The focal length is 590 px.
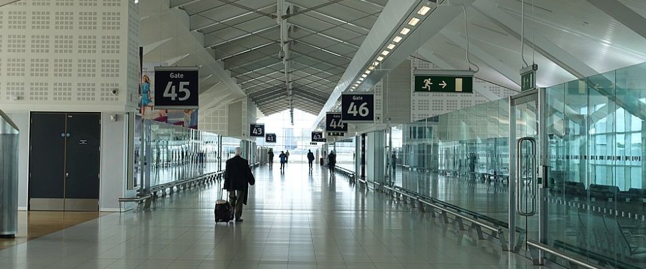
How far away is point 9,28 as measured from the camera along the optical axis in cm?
1331

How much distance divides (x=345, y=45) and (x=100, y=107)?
14.1 m

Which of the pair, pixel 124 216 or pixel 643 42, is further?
pixel 643 42

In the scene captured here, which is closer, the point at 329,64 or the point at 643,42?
the point at 643,42

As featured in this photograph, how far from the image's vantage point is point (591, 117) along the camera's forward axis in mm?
6616

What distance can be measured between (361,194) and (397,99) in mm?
8258

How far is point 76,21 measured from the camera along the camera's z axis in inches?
524

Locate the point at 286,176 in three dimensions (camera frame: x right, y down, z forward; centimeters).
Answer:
(-214, 241, 3410)

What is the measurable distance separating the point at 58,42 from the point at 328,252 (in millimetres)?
8815

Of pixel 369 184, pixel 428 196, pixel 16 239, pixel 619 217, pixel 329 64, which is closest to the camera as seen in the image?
pixel 619 217

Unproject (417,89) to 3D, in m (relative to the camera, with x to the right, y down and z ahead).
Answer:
(1.83, -0.87, 11.34)

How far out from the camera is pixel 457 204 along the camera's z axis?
12163mm

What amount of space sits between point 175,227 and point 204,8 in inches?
422

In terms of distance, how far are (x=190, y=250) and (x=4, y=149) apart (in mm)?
3531

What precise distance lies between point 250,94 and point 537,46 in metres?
32.5

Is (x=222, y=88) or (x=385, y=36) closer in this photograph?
(x=385, y=36)

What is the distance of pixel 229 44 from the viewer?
27220 mm

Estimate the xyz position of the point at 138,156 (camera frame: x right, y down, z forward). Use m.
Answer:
(-4.53, 0.53, 14.46)

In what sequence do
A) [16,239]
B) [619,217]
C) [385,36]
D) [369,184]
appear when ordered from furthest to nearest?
1. [369,184]
2. [385,36]
3. [16,239]
4. [619,217]

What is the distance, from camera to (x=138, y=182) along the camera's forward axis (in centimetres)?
1453

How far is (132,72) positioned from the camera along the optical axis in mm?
13820

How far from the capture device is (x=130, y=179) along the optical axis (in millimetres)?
13825

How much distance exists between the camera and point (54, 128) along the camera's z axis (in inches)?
529
